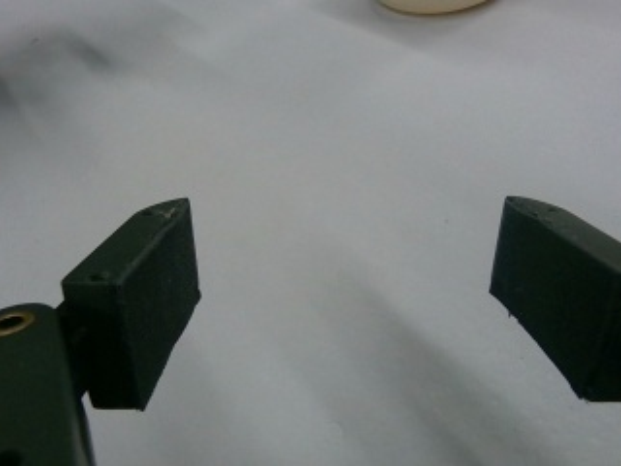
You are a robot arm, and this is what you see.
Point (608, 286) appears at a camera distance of 0.070 m.
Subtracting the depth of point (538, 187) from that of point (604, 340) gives -0.098 m.
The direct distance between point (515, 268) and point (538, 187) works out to 0.091 m.
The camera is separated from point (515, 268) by 0.096 m.
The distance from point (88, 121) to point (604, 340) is 0.289 m.
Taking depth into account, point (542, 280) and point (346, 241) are 0.093 m apart.
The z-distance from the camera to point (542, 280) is 0.086 m.
